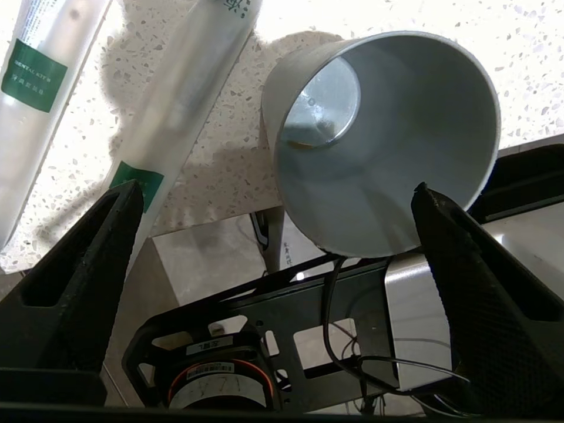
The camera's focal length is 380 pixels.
[request] Compare the depth of the grey cup at (x=382, y=141) and the speckled counter at (x=235, y=170). Which is farther?
[reply] the speckled counter
